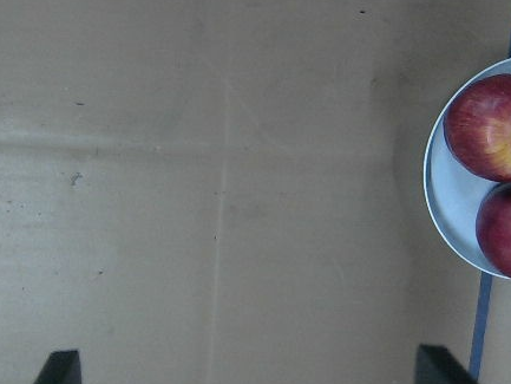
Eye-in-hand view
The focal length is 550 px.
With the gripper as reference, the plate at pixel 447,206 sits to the right.
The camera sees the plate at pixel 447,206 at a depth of 45.6cm.
